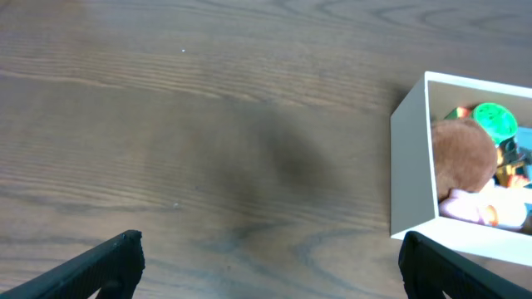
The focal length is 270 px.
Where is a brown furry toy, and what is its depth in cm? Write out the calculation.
Pixel: (464, 150)
Endpoints: (461, 120), (469, 191)
Apparent span = √((469 − 461)² + (191 − 120)²) = 71 px
True span ≈ 7.9 cm
Depth = focal length × true span / apparent span = 270 × 7.9 / 71 = 30.0 cm
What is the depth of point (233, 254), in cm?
32.5
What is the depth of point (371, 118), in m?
0.418
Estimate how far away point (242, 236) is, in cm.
33.4
